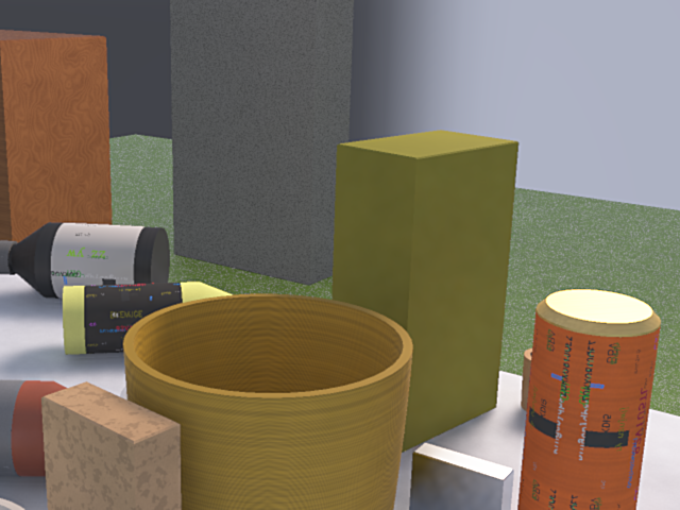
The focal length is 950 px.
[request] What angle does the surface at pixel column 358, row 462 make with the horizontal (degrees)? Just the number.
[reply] 87
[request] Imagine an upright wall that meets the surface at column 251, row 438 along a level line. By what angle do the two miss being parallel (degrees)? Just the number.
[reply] 3
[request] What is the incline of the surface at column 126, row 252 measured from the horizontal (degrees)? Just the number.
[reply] 56
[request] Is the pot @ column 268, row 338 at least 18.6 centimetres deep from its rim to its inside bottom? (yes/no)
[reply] no
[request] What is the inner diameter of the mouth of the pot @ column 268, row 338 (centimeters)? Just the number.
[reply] 13.0
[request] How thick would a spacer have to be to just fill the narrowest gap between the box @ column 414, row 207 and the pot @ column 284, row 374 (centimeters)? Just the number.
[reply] 4.6
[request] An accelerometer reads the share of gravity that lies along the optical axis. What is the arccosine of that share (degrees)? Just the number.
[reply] 74
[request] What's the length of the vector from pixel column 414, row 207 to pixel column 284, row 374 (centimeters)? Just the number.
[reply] 11.8
